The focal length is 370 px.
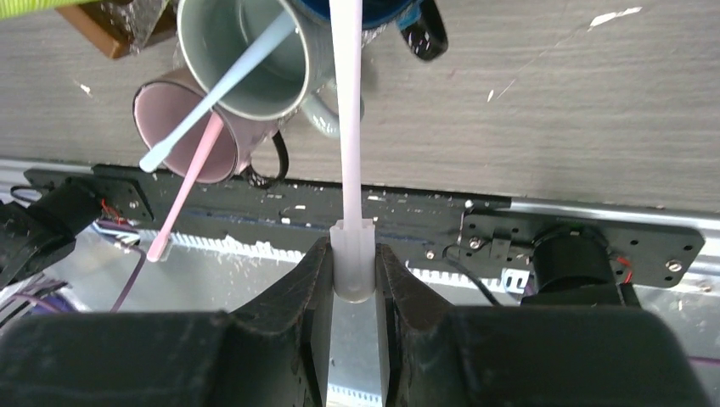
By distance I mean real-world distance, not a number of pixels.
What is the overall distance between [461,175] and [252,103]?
19.5 cm

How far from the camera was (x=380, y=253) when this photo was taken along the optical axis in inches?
5.20

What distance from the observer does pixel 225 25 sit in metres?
0.27

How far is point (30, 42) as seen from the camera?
15.02 inches

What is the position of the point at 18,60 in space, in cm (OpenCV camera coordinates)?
(-37.9, -15.9, 40.2)

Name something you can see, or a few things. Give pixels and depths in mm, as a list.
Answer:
- white toothbrush (346, 128): 115 mm

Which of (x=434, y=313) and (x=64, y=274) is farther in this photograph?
(x=64, y=274)

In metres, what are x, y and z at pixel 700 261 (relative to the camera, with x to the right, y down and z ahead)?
(0.306, 0.052, 0.329)

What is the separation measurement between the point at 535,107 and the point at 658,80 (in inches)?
3.10

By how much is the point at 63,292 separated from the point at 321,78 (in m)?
0.85

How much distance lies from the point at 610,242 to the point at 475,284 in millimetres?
140

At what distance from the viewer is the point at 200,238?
0.51 meters

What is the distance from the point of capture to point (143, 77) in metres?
0.37

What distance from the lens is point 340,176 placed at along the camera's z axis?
0.38 m

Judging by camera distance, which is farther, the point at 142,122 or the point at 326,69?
the point at 142,122

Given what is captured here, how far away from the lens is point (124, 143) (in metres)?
0.44

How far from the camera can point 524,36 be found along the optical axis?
258mm
